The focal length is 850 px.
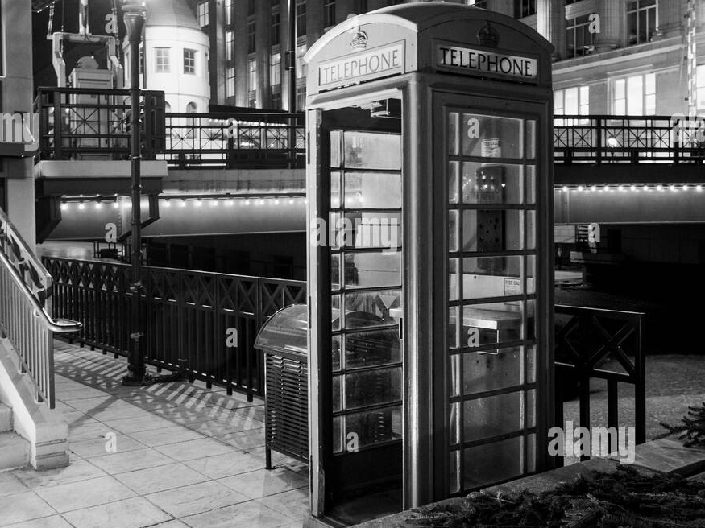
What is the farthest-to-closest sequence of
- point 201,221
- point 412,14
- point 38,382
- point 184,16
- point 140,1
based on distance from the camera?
point 184,16 > point 201,221 > point 140,1 > point 38,382 > point 412,14

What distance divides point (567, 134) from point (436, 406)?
26.5 meters

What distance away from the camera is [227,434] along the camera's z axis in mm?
8768

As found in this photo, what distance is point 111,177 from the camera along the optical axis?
17.6 m

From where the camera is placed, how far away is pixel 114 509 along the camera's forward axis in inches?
253

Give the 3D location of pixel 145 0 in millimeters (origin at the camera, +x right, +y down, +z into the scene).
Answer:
(-2802, -3570, 11535)

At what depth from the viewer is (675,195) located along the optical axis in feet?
86.4

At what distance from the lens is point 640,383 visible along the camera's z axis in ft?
21.3

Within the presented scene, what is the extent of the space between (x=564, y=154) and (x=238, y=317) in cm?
1829

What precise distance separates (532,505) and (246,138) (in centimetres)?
2090

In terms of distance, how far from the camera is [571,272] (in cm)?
4401

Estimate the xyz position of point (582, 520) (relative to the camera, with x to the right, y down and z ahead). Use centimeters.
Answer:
(110, 123, 406)

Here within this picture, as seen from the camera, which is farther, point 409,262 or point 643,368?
point 643,368

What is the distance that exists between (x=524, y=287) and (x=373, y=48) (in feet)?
5.93

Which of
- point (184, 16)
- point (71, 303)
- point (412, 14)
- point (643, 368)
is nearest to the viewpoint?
point (412, 14)

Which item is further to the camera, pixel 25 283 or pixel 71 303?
pixel 71 303

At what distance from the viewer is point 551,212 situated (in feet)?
18.2

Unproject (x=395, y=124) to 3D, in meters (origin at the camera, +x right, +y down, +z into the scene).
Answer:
(0.30, -0.97, 5.93)

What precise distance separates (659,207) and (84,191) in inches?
688

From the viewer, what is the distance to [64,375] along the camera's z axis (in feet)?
40.4

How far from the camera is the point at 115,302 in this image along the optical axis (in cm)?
1352

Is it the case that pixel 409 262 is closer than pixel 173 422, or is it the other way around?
pixel 409 262

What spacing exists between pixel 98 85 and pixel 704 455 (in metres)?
32.0
